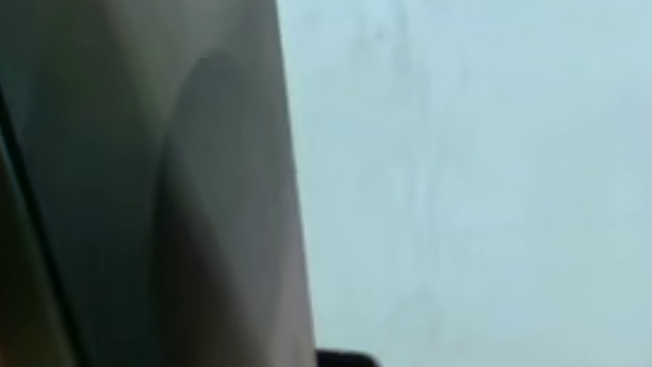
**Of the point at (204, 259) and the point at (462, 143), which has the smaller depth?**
The point at (204, 259) is nearer the lens.

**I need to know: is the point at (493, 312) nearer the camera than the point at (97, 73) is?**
No.

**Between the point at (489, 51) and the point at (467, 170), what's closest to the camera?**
The point at (489, 51), I think.

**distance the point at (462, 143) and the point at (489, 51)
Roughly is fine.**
Close to 89 millimeters.

